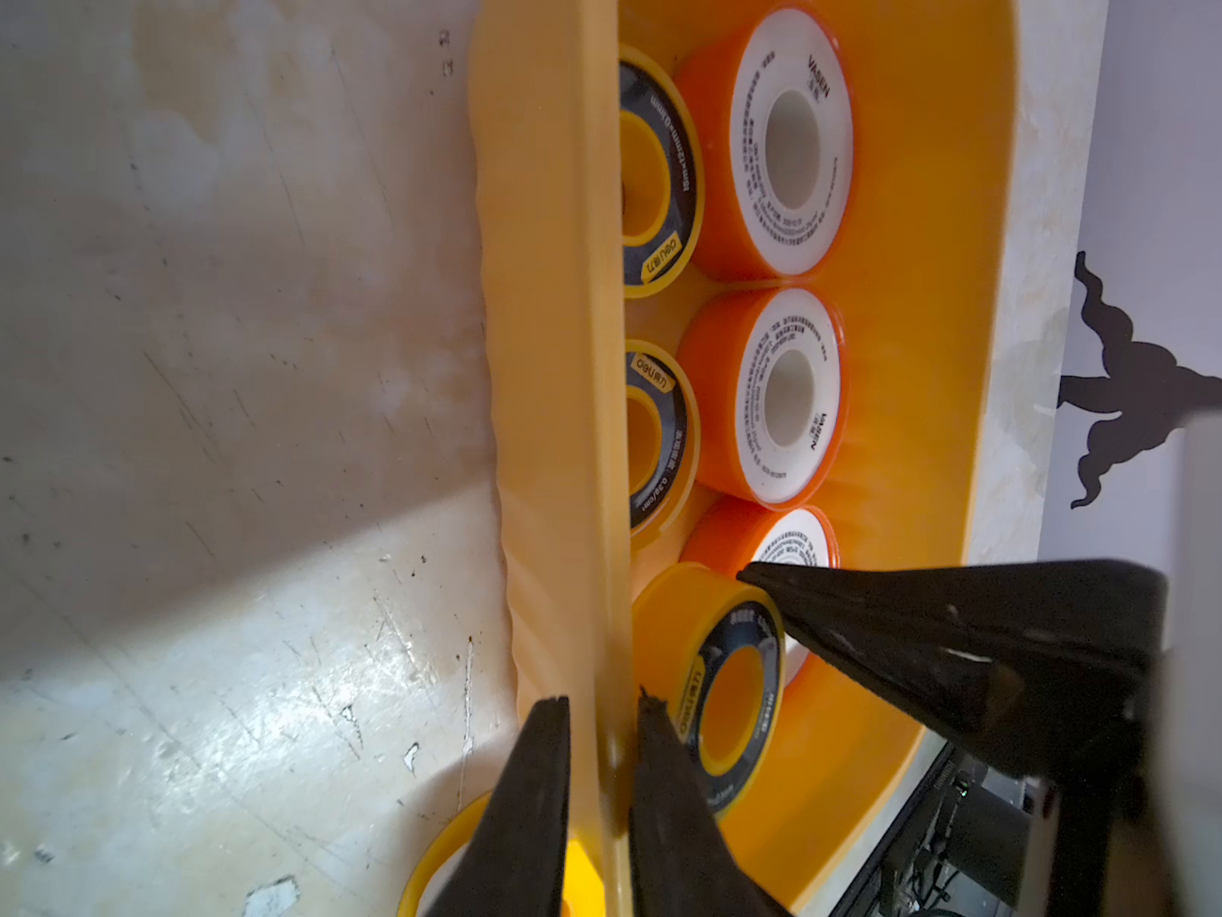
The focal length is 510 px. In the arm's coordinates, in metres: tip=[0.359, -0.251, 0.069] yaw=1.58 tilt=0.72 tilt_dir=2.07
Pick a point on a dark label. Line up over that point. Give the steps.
Dark label: pixel (766, 711)
Where the gripper would land: (589, 733)
Gap right in the image ≈ 0.063 m
Gap up in the image ≈ -0.024 m (measured in the arm's xy plane; from this camera angle, the point appears above the landing spot)
Image right, in the arm's axes = (cos(yaw), sin(yaw)) = (cos(1.58), sin(1.58)) = (-0.009, 1.000)
Image up, in the arm's axes = (-sin(yaw), cos(yaw)) = (-1.000, -0.009)
Move = gap right · image right + gap up · image up = 0.063 · (-0.009, 1.000) + (-0.024) · (-1.000, -0.009) = (0.023, 0.063) m
Goal = tip + move = (0.359, -0.251) + (0.023, 0.063) = (0.382, -0.188) m
Distance to move = √(0.023² + 0.063²) = 0.067 m
Lined up to begin with (within 0.02 m)? 0.067 ≥ 0.02, so no
